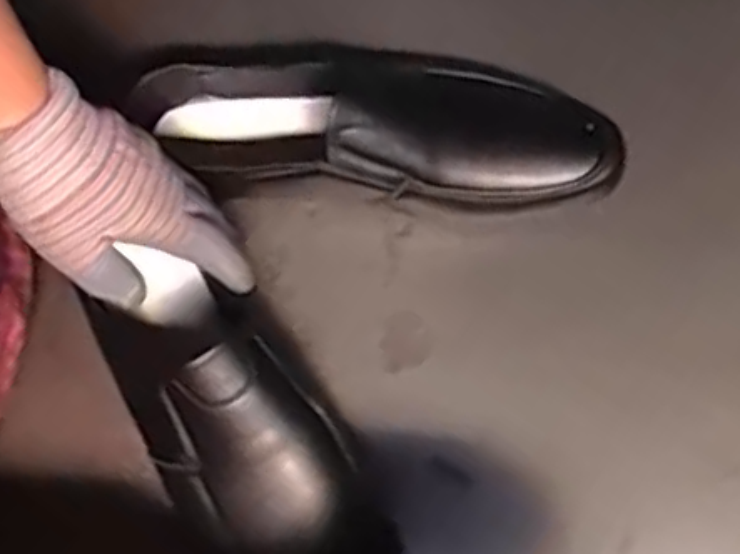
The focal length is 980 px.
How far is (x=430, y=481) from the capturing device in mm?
559

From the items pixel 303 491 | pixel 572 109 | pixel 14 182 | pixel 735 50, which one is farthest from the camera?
pixel 735 50

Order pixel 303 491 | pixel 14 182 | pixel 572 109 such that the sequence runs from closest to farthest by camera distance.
pixel 14 182 → pixel 303 491 → pixel 572 109

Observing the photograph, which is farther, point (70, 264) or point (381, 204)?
point (381, 204)

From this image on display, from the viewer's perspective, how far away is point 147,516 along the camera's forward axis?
554mm

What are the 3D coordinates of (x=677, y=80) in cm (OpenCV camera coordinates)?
(28.5, -18.2, 91.7)

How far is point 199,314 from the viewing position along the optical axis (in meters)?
0.58

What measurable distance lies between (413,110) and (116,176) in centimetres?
18.7

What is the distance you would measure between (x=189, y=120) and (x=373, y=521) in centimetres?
27.2

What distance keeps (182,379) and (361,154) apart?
0.16 meters

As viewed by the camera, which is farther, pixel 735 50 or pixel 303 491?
pixel 735 50

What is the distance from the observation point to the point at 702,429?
57.9 cm

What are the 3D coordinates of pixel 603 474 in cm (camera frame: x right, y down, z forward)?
(13.6, 11.5, 57.2)

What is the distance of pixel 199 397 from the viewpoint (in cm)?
49.3

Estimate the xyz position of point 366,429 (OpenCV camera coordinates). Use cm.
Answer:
(-0.2, 8.8, 56.1)

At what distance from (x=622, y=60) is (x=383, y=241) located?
40.3 cm

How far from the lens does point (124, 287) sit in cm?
48.3

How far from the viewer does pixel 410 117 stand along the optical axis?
0.56m

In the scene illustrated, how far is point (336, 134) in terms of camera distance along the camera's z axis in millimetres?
534

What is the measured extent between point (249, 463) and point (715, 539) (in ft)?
0.88

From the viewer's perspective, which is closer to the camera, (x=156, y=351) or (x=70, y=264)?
(x=70, y=264)

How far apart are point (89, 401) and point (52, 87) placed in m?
0.22

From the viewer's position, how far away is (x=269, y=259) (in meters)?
0.61
